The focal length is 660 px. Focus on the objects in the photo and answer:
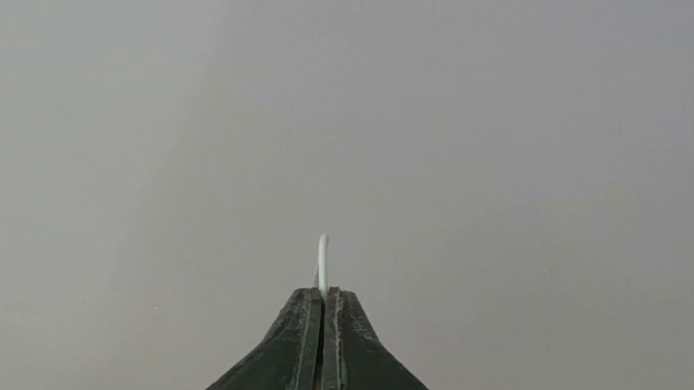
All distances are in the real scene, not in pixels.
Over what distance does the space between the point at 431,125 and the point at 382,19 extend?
0.188 feet

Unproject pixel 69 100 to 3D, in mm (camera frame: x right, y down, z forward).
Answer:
(-151, -51, 354)

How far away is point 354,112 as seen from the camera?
33.7 centimetres

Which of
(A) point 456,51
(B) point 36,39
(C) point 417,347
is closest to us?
(A) point 456,51

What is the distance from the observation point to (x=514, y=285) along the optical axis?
362mm

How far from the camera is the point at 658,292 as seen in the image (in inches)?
13.95

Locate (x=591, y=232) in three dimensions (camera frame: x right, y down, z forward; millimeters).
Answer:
(127, 20, 346)

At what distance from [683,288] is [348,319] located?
0.960 ft

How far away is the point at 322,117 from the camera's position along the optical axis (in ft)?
1.117

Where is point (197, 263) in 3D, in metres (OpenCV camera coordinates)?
(-0.088, 0.040, 0.381)

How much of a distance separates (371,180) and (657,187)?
0.469ft

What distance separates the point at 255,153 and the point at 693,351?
0.265m

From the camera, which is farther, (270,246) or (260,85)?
(270,246)

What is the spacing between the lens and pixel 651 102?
1.041ft

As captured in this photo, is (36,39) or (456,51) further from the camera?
(36,39)

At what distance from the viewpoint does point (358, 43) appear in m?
0.324

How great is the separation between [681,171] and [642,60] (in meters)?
0.060

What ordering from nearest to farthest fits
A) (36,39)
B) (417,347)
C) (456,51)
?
(456,51)
(36,39)
(417,347)

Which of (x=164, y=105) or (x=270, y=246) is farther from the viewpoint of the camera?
(x=270, y=246)

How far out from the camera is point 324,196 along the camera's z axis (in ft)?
1.167

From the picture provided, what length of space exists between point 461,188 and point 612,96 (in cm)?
8.4

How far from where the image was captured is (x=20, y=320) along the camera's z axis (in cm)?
41.2

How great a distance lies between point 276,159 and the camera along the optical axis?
0.352 meters
